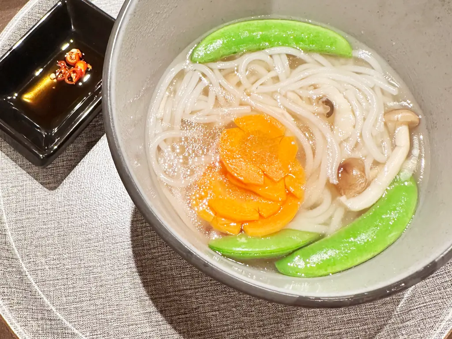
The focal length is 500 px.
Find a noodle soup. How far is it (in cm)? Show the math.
Position in the image: (286, 148)
Endpoints: (155, 94), (415, 202)
Span in pixels = sqrt((415 - 155)**2 + (202 - 94)**2) = 282 px
Real span ~ 12.8 cm
Distance = focal length * real span / span in pixels = 500 * 12.8 / 282 = 22.7 cm
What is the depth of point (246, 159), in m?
0.218
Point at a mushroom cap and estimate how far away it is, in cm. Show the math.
Position in the image: (402, 117)
Endpoints: (384, 114), (418, 120)
Span in pixels = sqrt((418 - 384)**2 + (120 - 114)**2) = 35 px
Real span ~ 1.6 cm
Distance = focal length * real span / span in pixels = 500 * 1.6 / 35 = 22.9 cm
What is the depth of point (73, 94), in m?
0.278
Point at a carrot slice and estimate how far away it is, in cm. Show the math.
Position in the image: (273, 219)
Endpoints: (248, 234), (299, 204)
Span in pixels = sqrt((299 - 248)**2 + (234 - 204)**2) = 59 px
Real span ~ 2.5 cm
Distance = focal length * real span / span in pixels = 500 * 2.5 / 59 = 21.2 cm
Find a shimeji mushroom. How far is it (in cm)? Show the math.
Position in the image: (391, 163)
Endpoints: (359, 210), (413, 112)
Span in pixels = sqrt((413 - 359)**2 + (210 - 112)**2) = 112 px
Real span ~ 5.0 cm
Distance = focal length * real span / span in pixels = 500 * 5.0 / 112 = 22.3 cm
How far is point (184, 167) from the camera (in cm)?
22.5
